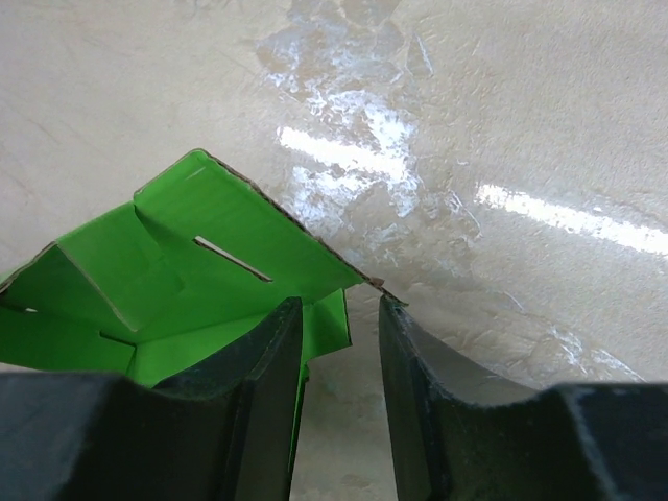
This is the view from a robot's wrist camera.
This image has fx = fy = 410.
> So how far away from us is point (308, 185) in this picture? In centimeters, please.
21.4 cm.
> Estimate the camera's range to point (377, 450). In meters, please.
0.202 m.
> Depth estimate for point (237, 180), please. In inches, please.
4.3 in.
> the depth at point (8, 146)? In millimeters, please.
296 mm.
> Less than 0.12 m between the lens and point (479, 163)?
No.
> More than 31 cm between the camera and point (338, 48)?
No.
